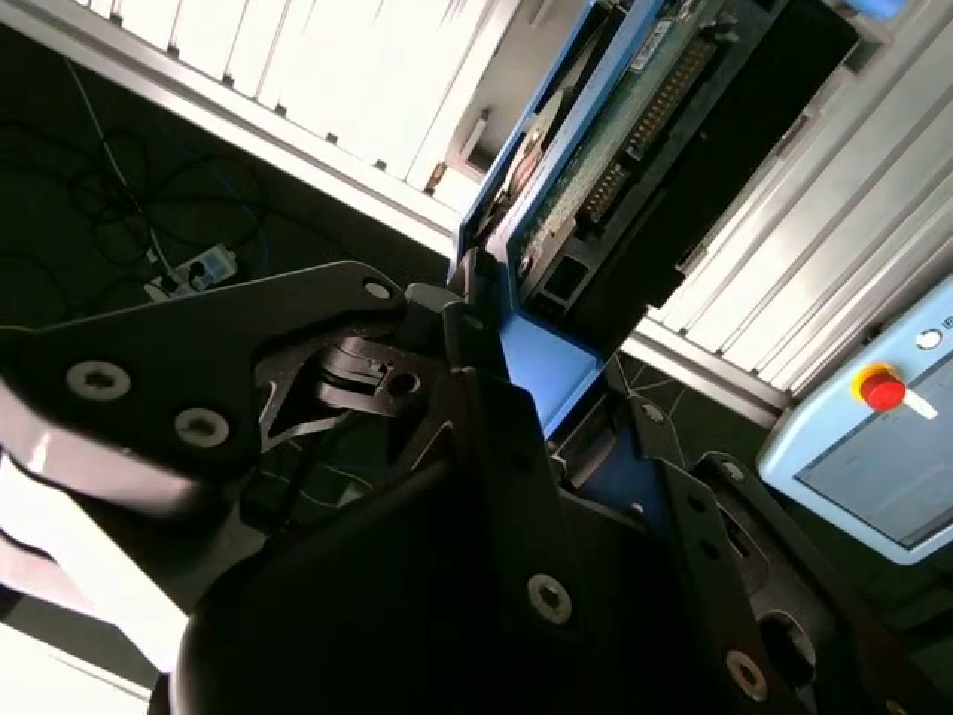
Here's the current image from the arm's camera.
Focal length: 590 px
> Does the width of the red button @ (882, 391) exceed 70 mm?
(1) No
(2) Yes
(1)
